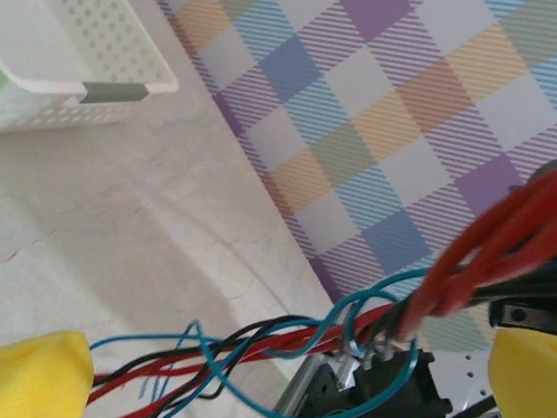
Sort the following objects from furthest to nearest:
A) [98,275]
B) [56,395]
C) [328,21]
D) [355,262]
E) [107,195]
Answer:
[355,262], [328,21], [107,195], [98,275], [56,395]

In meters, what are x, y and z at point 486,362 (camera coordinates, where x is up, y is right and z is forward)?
(-0.151, 0.205, 0.433)

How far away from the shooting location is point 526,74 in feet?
2.072

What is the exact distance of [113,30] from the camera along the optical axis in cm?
46.7

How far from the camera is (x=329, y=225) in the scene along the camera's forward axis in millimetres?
778

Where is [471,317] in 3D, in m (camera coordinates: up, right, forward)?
(-0.180, 0.319, 0.724)

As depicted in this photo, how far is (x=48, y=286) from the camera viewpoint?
12.80 inches

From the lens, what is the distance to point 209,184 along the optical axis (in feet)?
1.907

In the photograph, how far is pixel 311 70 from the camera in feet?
2.425

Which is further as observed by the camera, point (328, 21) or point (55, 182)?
point (328, 21)

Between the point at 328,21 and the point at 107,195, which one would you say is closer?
the point at 107,195

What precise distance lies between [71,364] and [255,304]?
451 millimetres

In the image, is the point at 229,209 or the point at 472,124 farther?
the point at 472,124

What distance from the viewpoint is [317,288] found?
691mm

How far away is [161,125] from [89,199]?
0.611ft

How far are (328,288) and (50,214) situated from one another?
1.772ft

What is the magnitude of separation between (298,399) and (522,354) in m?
0.456

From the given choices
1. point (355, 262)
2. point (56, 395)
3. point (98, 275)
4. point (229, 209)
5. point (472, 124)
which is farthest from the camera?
point (355, 262)

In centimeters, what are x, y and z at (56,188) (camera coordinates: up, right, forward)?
(1.8, -18.8, 37.3)

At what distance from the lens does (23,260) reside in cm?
31.9

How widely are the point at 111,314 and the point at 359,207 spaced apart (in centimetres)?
49.0

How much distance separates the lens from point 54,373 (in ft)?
0.271

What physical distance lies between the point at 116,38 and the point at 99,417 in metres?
0.368
